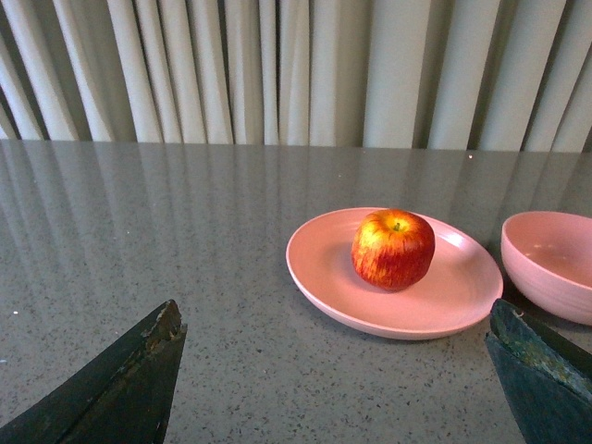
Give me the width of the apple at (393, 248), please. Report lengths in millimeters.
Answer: My estimate is 68 mm.
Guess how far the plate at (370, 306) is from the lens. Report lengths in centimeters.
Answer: Estimated at 31.9 cm.
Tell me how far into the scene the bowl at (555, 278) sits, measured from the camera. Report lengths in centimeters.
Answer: Around 27.6 cm.
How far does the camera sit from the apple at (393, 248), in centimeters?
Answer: About 30.2 cm.
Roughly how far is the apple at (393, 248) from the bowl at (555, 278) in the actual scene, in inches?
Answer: approx 4.8 in
